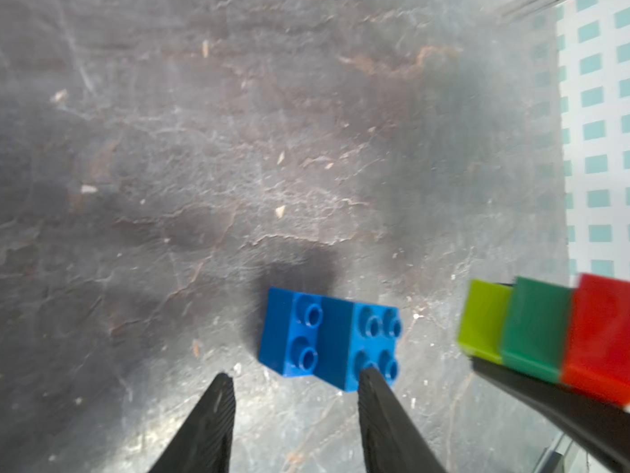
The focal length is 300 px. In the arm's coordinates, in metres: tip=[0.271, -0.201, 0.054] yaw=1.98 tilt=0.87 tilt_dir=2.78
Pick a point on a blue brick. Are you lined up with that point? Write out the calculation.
Blue brick: pixel (295, 313)
Spot straight below the gripper: (231, 357)
Offset right in the picture: about 0.018 m
Offset up in the picture: about 0.017 m
Picture right, in the arm's axes = (cos(yaw), sin(yaw)) = (cos(1.98), sin(1.98)) = (-0.398, 0.917)
Picture up, in the arm's axes = (-sin(yaw), cos(yaw)) = (-0.917, -0.398)
Move = offset right * picture right + offset up * picture up = 0.018 * (-0.398, 0.917) + 0.017 * (-0.917, -0.398) = (-0.023, 0.010) m
Goal = tip + move = (0.271, -0.201) + (-0.023, 0.010) = (0.248, -0.191) m
Distance to move = sqrt((-0.023)^2 + 0.010^2) = 0.025 m
Lined up (within 0.02 m)? 0.025 >= 0.02, so no
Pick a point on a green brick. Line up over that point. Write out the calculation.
Green brick: pixel (481, 330)
Spot straight below the gripper: (231, 357)
Offset right in the picture: about 0.094 m
Offset up in the picture: about 0.007 m
Picture right, in the arm's axes = (cos(yaw), sin(yaw)) = (cos(1.98), sin(1.98)) = (-0.398, 0.917)
Picture up, in the arm's axes = (-sin(yaw), cos(yaw)) = (-0.917, -0.398)
Move = offset right * picture right + offset up * picture up = 0.094 * (-0.398, 0.917) + 0.007 * (-0.917, -0.398) = (-0.044, 0.083) m
Goal = tip + move = (0.271, -0.201) + (-0.044, 0.083) = (0.227, -0.118) m
Distance to move = sqrt((-0.044)^2 + 0.083^2) = 0.094 m
Already lined up (within 0.02 m)? 0.094 >= 0.02, so no
